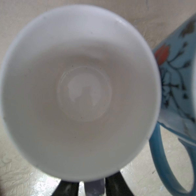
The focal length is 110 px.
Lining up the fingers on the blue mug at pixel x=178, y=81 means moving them 39 mm to the right and 71 mm up.
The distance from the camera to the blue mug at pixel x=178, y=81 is 49 mm.
